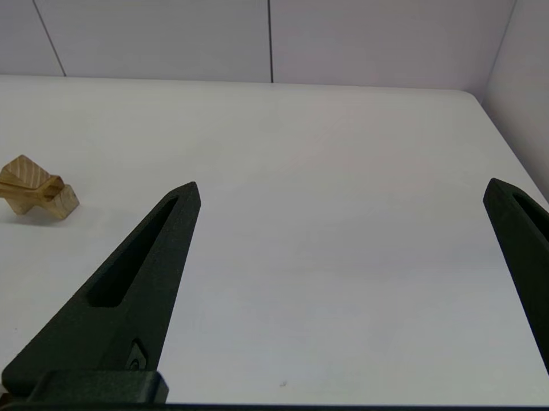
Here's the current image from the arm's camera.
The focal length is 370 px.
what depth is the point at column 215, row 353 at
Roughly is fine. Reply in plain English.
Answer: From where the picture was taken, the point at column 215, row 353 is about 30cm away.
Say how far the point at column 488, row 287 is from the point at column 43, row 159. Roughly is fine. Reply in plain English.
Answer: A straight line from the point at column 488, row 287 to the point at column 43, row 159 would be 59cm long.
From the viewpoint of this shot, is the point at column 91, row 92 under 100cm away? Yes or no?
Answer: yes
